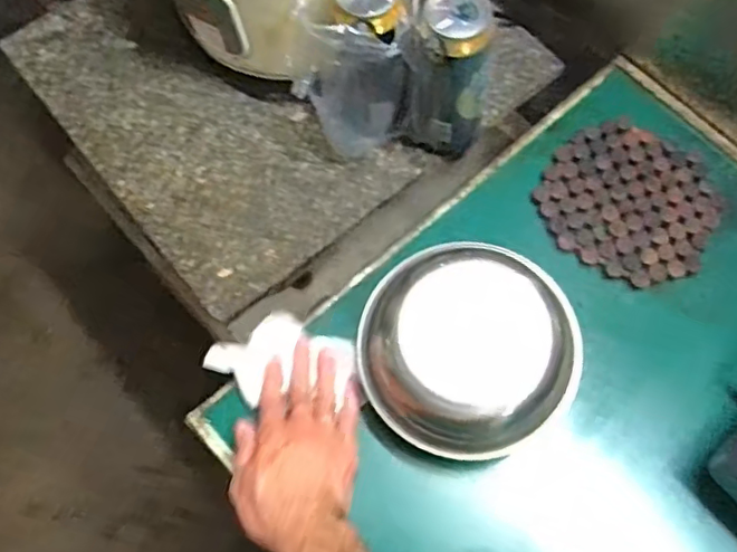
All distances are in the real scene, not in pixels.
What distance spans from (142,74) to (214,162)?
157mm

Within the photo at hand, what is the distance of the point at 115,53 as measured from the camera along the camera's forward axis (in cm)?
80.3

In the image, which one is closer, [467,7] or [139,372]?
[467,7]

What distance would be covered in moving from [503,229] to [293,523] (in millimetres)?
342

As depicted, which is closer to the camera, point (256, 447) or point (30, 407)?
point (256, 447)

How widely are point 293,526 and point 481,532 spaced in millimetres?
168

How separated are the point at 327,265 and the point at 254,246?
7.73 inches

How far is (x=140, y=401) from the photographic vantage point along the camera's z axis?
58.74 inches

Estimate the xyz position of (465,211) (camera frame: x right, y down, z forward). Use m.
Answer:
(0.098, -0.064, 0.649)

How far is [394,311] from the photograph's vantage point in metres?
0.512

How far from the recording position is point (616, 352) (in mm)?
590

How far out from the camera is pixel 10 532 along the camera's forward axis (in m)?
1.476

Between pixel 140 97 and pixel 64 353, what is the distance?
1.027m

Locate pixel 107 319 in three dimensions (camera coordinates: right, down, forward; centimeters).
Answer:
(-61.0, 10.3, 156.1)

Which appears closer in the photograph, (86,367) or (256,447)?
(256,447)

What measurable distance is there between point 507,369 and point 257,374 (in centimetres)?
21.8

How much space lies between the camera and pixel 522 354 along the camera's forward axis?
495 millimetres

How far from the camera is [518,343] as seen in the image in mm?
497

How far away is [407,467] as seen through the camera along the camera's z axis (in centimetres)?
54.7

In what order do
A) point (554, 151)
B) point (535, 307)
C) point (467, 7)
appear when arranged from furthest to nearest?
point (554, 151) → point (467, 7) → point (535, 307)

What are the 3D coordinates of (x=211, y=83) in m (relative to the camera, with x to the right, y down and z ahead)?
(-0.179, -0.221, 0.769)

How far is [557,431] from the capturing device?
0.562 metres

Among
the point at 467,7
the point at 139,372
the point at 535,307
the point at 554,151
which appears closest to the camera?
the point at 535,307
